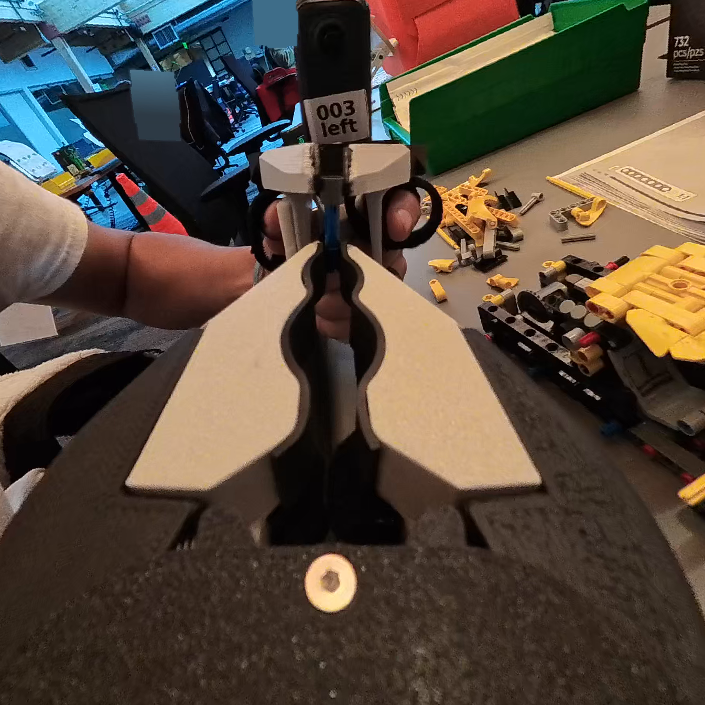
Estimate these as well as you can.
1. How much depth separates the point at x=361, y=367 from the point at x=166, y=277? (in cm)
9.3
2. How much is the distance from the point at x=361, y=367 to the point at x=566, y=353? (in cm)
12.0
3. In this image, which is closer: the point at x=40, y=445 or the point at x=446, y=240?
point at x=446, y=240
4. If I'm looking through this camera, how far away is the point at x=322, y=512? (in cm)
22.8
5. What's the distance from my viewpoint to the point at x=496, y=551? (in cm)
6.2
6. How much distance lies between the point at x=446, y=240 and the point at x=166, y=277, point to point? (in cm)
26.1
